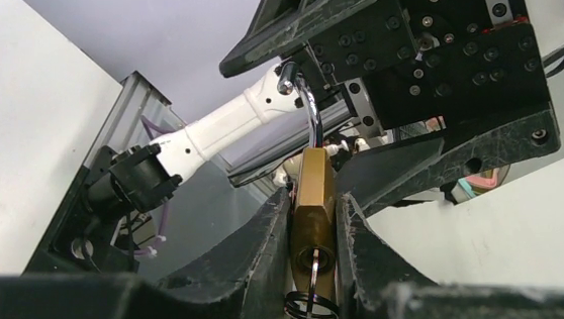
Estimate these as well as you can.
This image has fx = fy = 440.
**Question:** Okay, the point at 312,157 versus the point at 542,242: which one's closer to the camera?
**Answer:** point at 312,157

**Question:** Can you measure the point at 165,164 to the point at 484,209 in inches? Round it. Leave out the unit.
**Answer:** 94

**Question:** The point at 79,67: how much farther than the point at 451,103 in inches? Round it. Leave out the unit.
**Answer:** 22

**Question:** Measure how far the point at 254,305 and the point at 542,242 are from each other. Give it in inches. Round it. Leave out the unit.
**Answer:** 100

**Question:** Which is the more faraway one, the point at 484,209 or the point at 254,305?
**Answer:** point at 484,209

